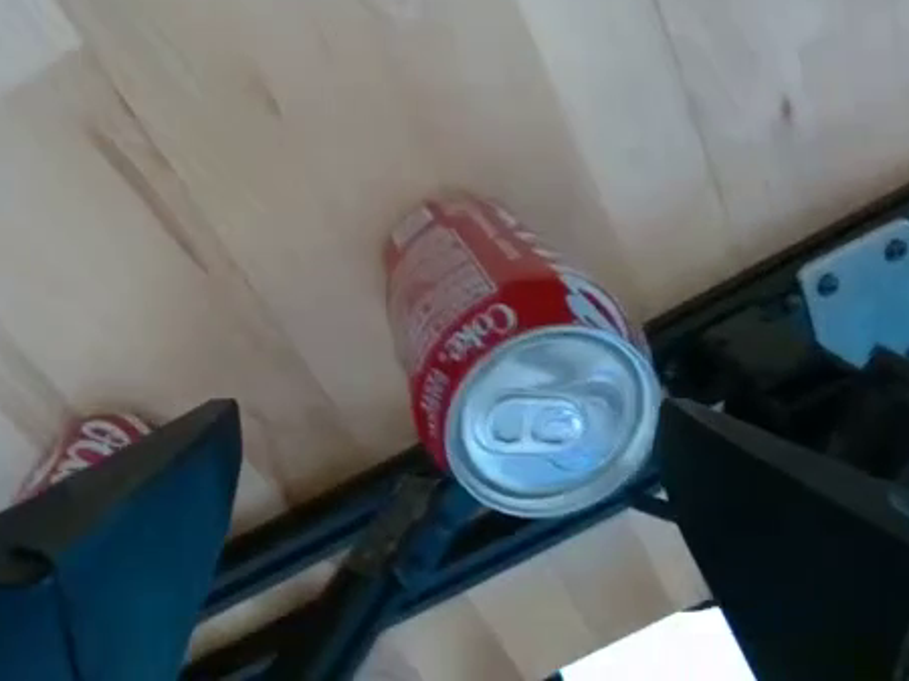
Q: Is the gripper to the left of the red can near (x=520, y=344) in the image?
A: Yes.
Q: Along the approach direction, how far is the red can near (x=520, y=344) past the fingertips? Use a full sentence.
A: Projected onto the approach axis, the distance from the fingertips to the red can near (x=520, y=344) comes to 46 mm.
